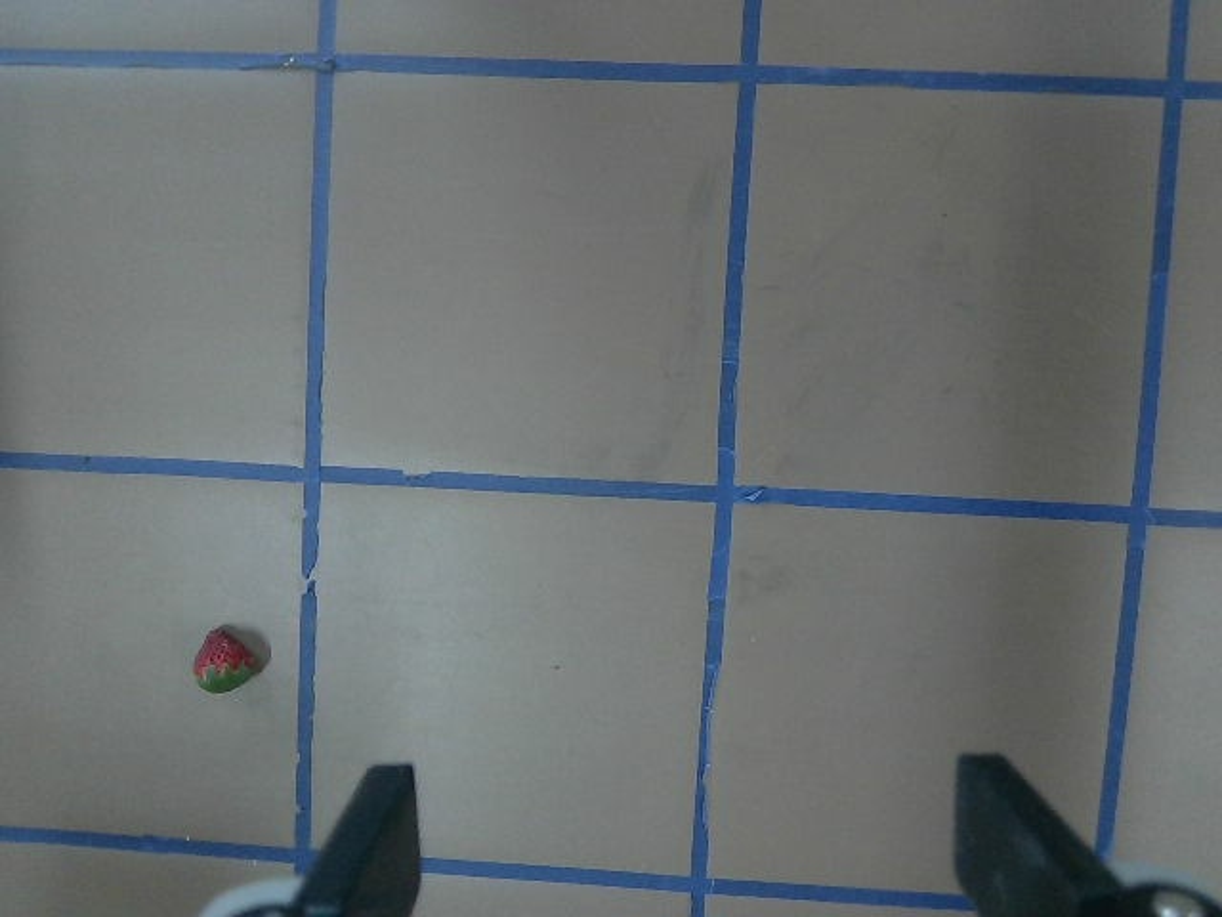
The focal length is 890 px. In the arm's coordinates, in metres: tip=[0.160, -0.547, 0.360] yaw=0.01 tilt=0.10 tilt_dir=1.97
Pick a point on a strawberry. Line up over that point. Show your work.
Strawberry: at (226, 663)
Spot straight below the gripper: (665, 552)
Error right in the picture ~ -0.257 m
Error up in the picture ~ -0.057 m
Picture right, in the arm's axes = (cos(yaw), sin(yaw)) = (cos(0.01), sin(0.01)) = (1.000, 0.010)
Picture up, in the arm's axes = (-sin(yaw), cos(yaw)) = (-0.010, 1.000)
Move = error right * picture right + error up * picture up = -0.257 * (1.000, 0.010) + (-0.057) * (-0.010, 1.000) = (-0.256, -0.060) m
Goal = tip + move = (0.160, -0.547) + (-0.256, -0.060) = (-0.096, -0.607) m
Distance to move = sqrt((-0.256)**2 + (-0.060)**2) = 0.263 m
Lined up before moving (within 0.02 m)? 0.263 >= 0.02, so no
